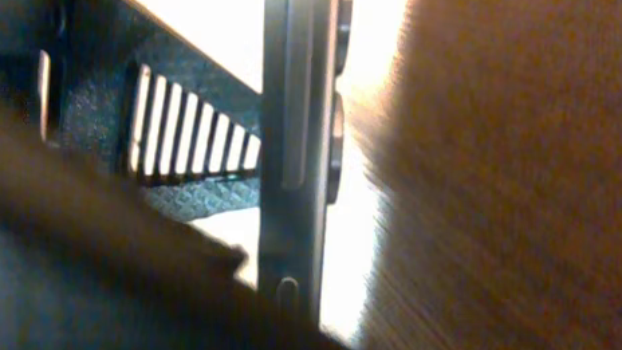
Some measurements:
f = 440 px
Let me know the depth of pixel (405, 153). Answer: approx. 4.2 in
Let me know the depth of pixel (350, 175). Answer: approx. 5.1 in
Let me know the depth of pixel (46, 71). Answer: approx. 4.2 in
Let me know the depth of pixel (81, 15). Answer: approx. 4.3 in
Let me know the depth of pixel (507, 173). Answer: approx. 3.2 in
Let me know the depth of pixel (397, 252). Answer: approx. 4.3 in
